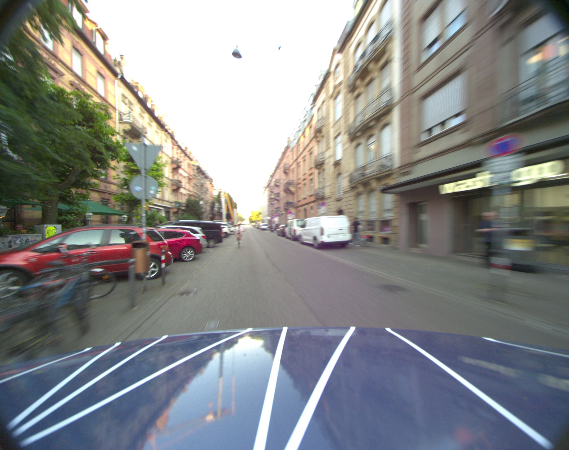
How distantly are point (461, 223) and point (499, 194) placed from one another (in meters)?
1.83

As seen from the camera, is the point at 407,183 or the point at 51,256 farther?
the point at 407,183

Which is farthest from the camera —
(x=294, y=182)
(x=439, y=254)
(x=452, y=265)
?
(x=294, y=182)

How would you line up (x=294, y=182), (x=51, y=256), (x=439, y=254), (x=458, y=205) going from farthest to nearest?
1. (x=294, y=182)
2. (x=439, y=254)
3. (x=458, y=205)
4. (x=51, y=256)

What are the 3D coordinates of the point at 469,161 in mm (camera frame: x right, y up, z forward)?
(6589, 2352, 7181)

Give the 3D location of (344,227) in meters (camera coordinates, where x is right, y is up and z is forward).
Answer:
(3.37, -0.02, 11.41)

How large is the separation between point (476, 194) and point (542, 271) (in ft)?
9.14

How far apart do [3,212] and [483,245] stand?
1561 centimetres

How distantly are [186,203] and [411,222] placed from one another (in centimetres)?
3493

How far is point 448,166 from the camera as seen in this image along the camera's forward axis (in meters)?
7.87

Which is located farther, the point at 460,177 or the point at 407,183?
the point at 407,183

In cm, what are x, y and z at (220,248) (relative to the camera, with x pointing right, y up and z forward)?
(-477, -158, 1475)

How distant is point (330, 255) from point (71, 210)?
13.3m

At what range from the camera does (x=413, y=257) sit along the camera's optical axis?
8686 millimetres

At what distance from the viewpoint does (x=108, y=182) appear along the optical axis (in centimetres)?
1762

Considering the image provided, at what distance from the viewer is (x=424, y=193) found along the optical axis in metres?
8.86

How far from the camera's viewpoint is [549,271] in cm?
525

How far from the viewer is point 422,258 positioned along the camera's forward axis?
8.48 m

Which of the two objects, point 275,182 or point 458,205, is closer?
point 458,205

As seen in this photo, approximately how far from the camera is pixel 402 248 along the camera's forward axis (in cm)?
1015

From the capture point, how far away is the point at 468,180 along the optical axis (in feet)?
22.0

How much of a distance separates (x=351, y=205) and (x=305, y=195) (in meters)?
13.3

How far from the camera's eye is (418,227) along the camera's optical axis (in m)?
9.90
